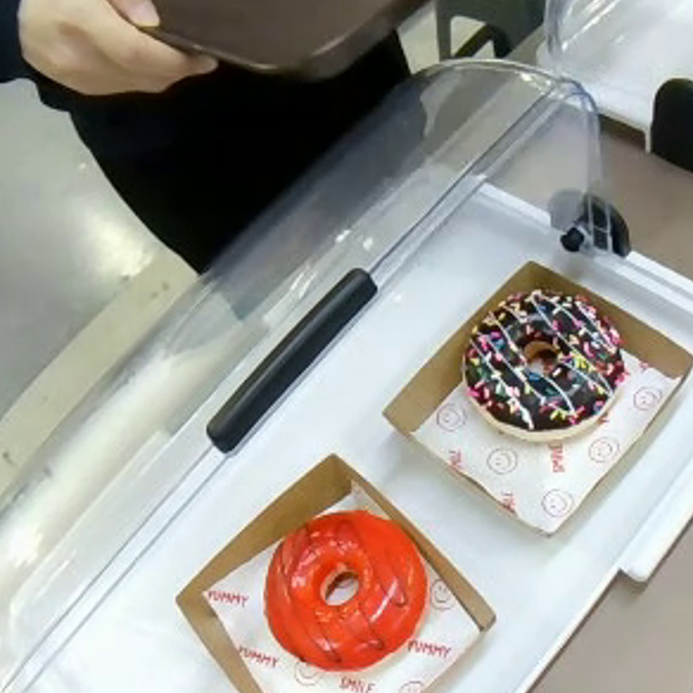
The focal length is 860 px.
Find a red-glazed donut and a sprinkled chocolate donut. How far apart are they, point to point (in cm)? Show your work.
Red-glazed donut: pixel (347, 544), depth ≈ 46.6 cm
Sprinkled chocolate donut: pixel (542, 366), depth ≈ 49.7 cm
Difference in the image plane ≈ 14.9 cm
Depth difference = 49.7 − 46.6 = 3.1 cm
Distance = √(difference in the image plane² + depth difference²) = √(14.9² + 3.1²) = 15.2 cm
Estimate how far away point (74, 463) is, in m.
0.360
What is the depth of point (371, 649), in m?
0.449
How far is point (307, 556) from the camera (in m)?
0.468
